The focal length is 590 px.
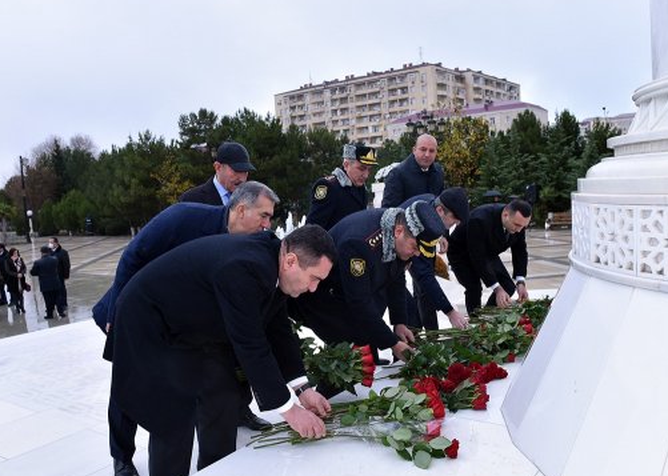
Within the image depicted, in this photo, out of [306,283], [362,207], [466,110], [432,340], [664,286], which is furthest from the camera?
[466,110]

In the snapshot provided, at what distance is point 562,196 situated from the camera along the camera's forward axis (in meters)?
30.9

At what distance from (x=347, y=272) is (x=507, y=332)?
1355 mm

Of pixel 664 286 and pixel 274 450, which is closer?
pixel 664 286

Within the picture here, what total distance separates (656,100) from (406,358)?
206 centimetres

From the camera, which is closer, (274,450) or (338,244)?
(274,450)

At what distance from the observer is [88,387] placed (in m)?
5.68

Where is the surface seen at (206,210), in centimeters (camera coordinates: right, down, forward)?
(-78, -17, 363)

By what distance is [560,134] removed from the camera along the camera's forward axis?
3178 centimetres

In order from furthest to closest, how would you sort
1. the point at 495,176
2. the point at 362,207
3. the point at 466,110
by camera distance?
the point at 466,110 > the point at 495,176 > the point at 362,207

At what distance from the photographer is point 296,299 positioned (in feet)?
12.0

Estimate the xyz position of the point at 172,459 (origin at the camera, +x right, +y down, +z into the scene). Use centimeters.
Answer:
(-79, 109, 291)

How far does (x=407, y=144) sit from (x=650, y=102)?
117 feet

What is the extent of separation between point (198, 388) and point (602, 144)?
30532 millimetres

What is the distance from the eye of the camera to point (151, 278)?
2.84m

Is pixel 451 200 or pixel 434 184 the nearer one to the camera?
pixel 451 200

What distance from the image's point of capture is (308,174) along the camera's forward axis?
41079 mm

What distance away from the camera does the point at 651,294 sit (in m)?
2.15

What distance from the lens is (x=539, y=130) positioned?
34.5 m

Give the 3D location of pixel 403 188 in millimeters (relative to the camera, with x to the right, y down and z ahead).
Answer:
(651, -463, 5505)

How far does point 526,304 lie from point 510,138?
103 feet

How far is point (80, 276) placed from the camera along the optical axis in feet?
70.6

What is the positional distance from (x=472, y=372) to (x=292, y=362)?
1.05 m
